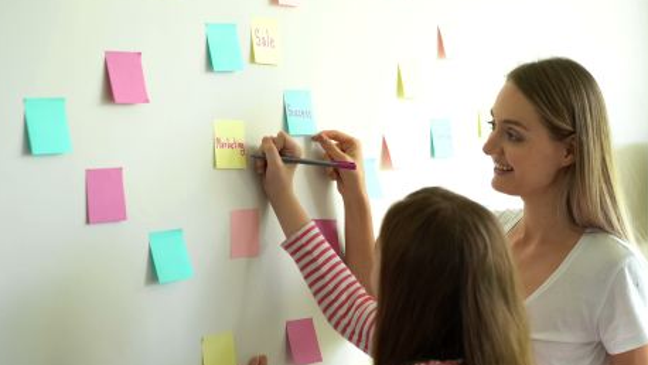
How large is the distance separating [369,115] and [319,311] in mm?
411

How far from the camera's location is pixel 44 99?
5.25 feet

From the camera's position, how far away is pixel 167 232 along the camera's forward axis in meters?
1.80

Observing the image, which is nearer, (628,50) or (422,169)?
(422,169)

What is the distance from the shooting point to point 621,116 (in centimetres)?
296

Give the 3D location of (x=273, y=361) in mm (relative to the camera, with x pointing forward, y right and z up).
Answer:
(1999, -94, -336)

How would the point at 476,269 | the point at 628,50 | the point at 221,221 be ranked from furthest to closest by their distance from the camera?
the point at 628,50 → the point at 221,221 → the point at 476,269

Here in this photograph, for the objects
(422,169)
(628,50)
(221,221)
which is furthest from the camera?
(628,50)

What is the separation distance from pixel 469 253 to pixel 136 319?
1.91 feet

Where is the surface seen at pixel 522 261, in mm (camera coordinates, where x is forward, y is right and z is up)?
(2018, 382, -151)

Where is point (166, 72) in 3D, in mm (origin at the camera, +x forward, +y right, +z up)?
(1780, -263, 183)

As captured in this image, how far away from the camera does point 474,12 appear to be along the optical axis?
2.41m

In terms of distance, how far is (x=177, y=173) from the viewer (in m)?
1.81

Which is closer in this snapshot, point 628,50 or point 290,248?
point 290,248

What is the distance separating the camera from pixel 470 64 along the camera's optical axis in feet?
7.89

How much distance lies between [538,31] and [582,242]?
2.74 ft

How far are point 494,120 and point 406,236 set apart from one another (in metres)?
0.56

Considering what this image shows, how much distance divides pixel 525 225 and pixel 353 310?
16.2 inches

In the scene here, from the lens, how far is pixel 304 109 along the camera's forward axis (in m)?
2.01

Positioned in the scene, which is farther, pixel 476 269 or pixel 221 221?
pixel 221 221

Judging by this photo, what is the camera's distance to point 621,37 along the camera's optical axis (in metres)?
2.95

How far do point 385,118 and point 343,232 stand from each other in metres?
0.27

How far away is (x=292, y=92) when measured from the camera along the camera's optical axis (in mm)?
1989
